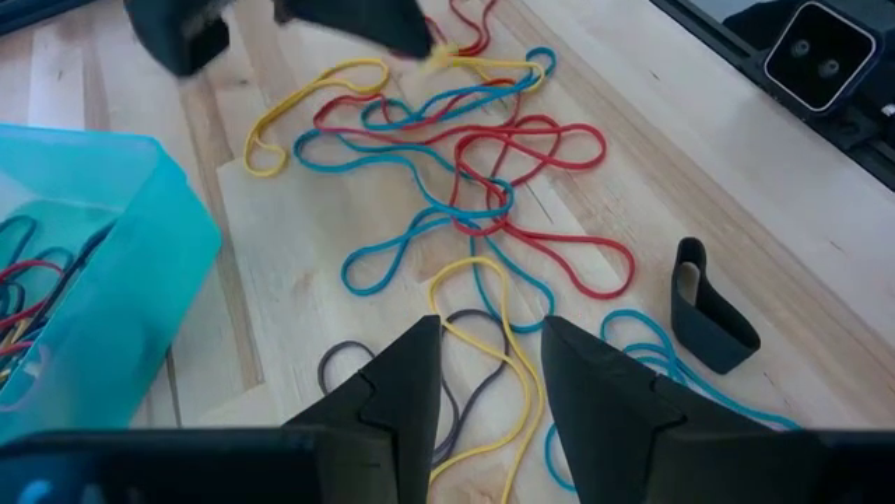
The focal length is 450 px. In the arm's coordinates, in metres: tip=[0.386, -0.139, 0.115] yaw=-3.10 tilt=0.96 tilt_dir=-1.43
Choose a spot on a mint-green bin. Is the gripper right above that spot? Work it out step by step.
Mint-green bin: pixel (86, 181)
Spot straight below the gripper: (508, 434)
Error right in the picture: about -0.237 m
Error up in the picture: about 0.140 m
Picture right, in the arm's axes = (cos(yaw), sin(yaw)) = (cos(-3.10), sin(-3.10)) = (-0.999, -0.042)
Picture up, in the arm's axes = (-sin(yaw), cos(yaw)) = (0.042, -0.999)
Move = error right * picture right + error up * picture up = -0.237 * (-0.999, -0.042) + 0.140 * (0.042, -0.999) = (0.243, -0.130) m
Goal = tip + move = (0.386, -0.139) + (0.243, -0.130) = (0.629, -0.269) m
Length of the move = sqrt(0.243^2 + (-0.130)^2) = 0.276 m
Lined up (within 0.02 m)? 0.276 >= 0.02, so no
